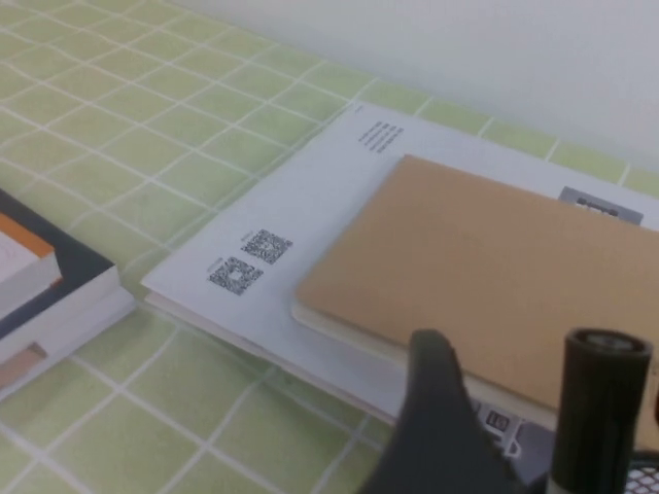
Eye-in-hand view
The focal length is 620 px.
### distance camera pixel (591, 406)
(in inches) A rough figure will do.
~5 inches

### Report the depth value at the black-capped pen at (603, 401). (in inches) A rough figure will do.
~5 inches

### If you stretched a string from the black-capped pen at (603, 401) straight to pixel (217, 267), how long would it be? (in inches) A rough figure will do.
~9 inches

